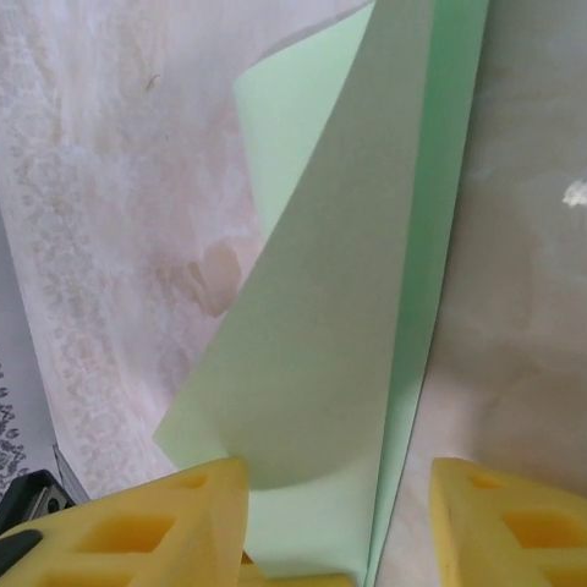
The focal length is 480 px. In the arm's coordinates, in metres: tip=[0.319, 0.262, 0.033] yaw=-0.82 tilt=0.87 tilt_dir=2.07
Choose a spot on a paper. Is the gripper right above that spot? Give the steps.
Paper: at (285, 394)
Spot straight below the gripper: (387, 454)
Gap right in the picture ≈ -0.009 m
Gap up in the picture ≈ 0.017 m
Picture right, in the arm's axes = (cos(yaw), sin(yaw)) = (cos(-0.82), sin(-0.82)) = (0.682, -0.731)
Picture up, in the arm's axes = (-sin(yaw), cos(yaw)) = (0.731, 0.682)
Move = gap right × picture right + gap up × picture up = -0.009 × (0.682, -0.731) + 0.017 × (0.731, 0.682) = (0.006, 0.018) m
New position = tip + move = (0.319, 0.262) + (0.006, 0.018) = (0.325, 0.280) m
Length of the move = √(0.006² + 0.018²) = 0.019 m
Lined up (within 0.02 m)? 0.019 < 0.02, so yes
